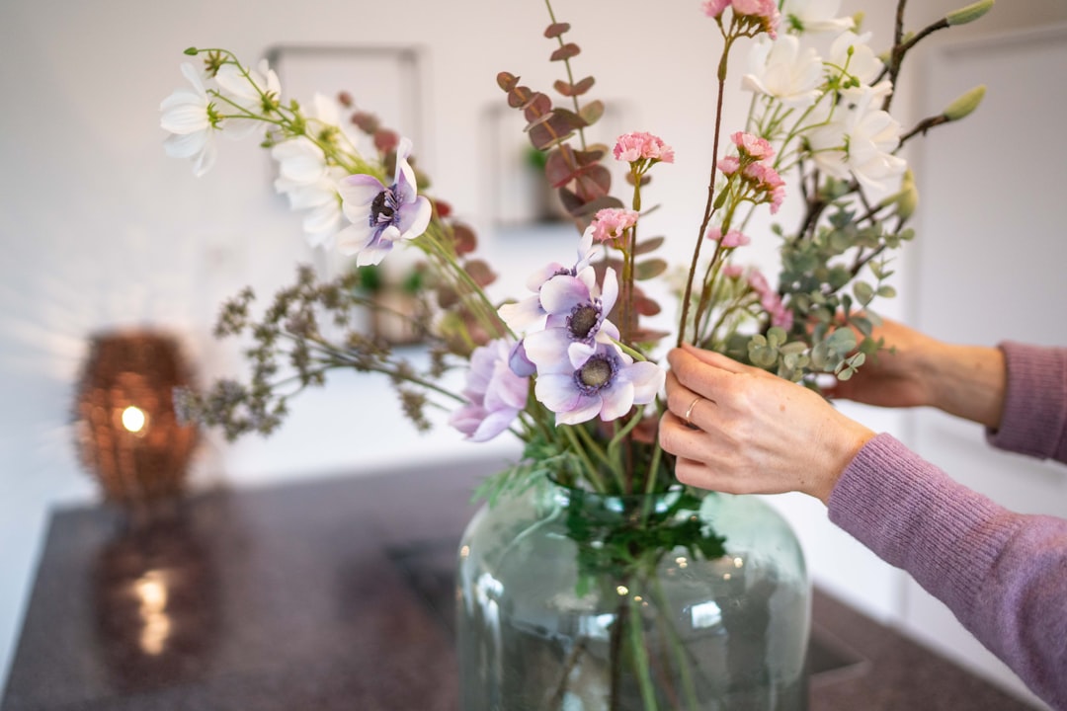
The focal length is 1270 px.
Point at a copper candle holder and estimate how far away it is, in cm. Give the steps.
Location: (134, 418)
Edge pixels: (125, 331), (141, 510)
Size in pixels = sqrt((141 - 125)^2 + (510 - 331)^2) = 180 px
True size ≈ 22.6 cm
Distance = focal length * true size / size in pixels = 1270 * 22.6 / 180 = 159.5 cm
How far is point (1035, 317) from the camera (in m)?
1.923
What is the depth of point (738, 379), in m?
0.719
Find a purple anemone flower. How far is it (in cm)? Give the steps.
Location: (381, 211)
Edge pixels: (354, 254), (410, 141)
Size in pixels = sqrt((410 - 354)^2 + (254 - 141)^2) = 126 px
True size ≈ 6.9 cm
Distance = focal length * true size / size in pixels = 1270 * 6.9 / 126 = 69.5 cm
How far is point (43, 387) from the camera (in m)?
1.694
